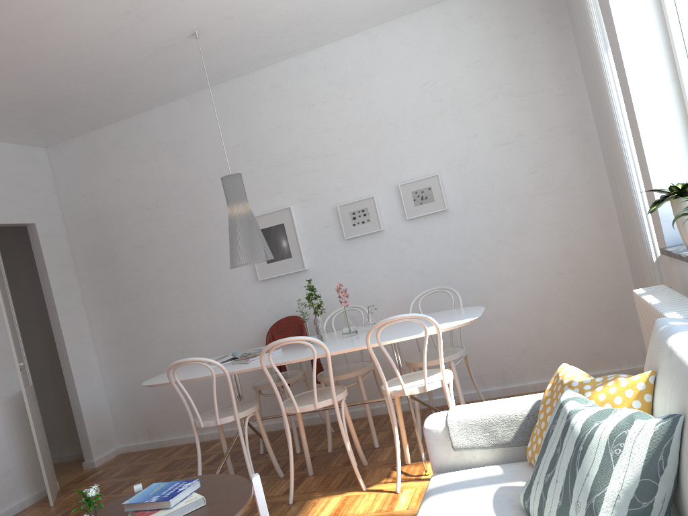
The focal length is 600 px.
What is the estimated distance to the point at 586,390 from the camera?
1749mm

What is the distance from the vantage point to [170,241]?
5177 mm

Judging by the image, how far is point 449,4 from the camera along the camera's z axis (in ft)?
14.1

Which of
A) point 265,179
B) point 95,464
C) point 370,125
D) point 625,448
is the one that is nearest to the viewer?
point 625,448

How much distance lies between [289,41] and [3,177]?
2682 millimetres

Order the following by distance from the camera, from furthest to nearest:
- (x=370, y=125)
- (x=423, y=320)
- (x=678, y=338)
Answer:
(x=370, y=125) > (x=423, y=320) > (x=678, y=338)

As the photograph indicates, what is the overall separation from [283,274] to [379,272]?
0.79 metres

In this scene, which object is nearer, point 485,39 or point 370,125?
point 485,39

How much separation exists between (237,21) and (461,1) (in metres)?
1.62

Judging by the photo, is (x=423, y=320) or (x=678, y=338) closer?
(x=678, y=338)

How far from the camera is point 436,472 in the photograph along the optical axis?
217cm

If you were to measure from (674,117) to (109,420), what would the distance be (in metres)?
5.05

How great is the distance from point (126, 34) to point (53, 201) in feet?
7.81

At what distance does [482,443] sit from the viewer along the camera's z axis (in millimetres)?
2065

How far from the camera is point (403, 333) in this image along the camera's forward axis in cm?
336

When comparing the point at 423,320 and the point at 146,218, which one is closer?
the point at 423,320

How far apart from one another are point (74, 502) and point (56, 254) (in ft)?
7.14

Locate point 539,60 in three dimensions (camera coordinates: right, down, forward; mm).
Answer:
(1359, -1446, 4148)

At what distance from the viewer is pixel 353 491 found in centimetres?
329

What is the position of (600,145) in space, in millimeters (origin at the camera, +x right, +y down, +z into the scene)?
(1754, -841, 4076)

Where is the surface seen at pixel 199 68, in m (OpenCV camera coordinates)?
(-1.08, -1.50, 4.48)

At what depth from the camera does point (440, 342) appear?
3.09m

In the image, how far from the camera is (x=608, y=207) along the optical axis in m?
4.09
